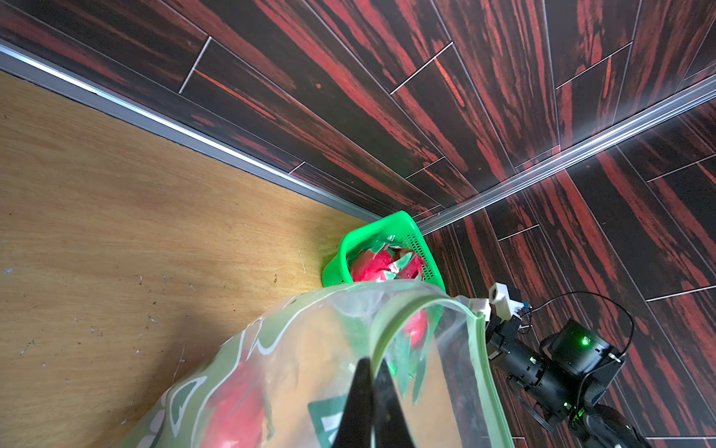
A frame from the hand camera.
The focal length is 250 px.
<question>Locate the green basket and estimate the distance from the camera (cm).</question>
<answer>x=341, y=252, 43.1 cm</answer>
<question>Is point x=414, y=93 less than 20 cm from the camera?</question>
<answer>No</answer>
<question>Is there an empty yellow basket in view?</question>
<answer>No</answer>
